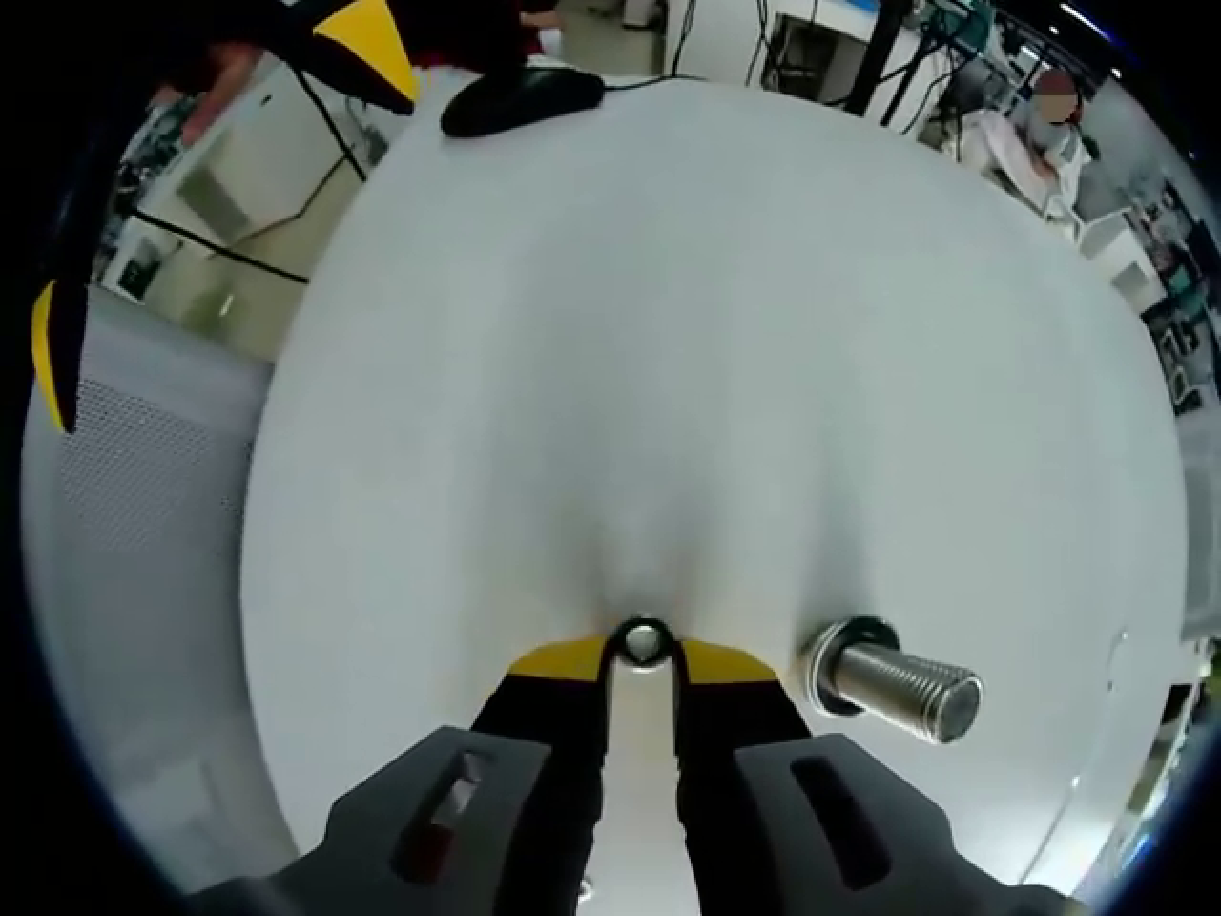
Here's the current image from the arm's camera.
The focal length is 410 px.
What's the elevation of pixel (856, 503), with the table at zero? approx. 0 mm
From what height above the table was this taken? approx. 131 mm
